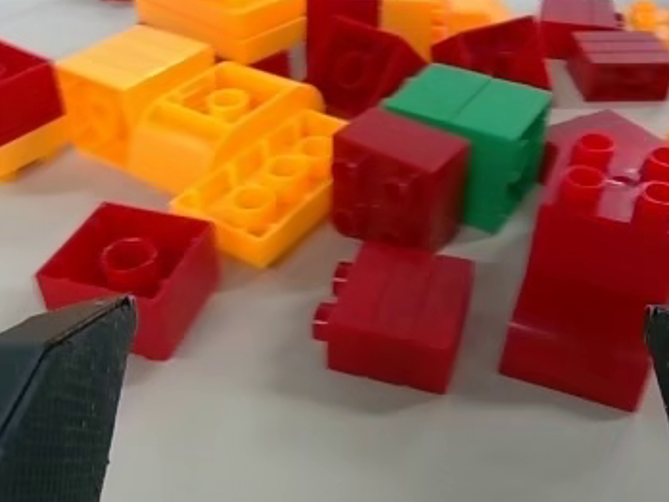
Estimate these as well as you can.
<question>I want to know how far the point at (518,466) is from the camera. Give it in cm.</question>
<answer>roughly 16.0cm</answer>
<question>between the point at (219,98) and the point at (117,301) which is further from camera</question>
<answer>the point at (219,98)</answer>
<question>Is it the point at (31,194) or the point at (163,286) that's farther from the camera?</question>
<answer>the point at (31,194)</answer>
<question>Find the depth of the point at (424,251). Give it in cm.</question>
<answer>roughly 19.3cm</answer>
<question>So how far away from us is the point at (623,219) in this picture? Give it in cm.</question>
<answer>roughly 15.9cm</answer>
<question>how far the point at (163,286) from the point at (117,301)
Give it in cm.</question>
<answer>roughly 7.8cm</answer>
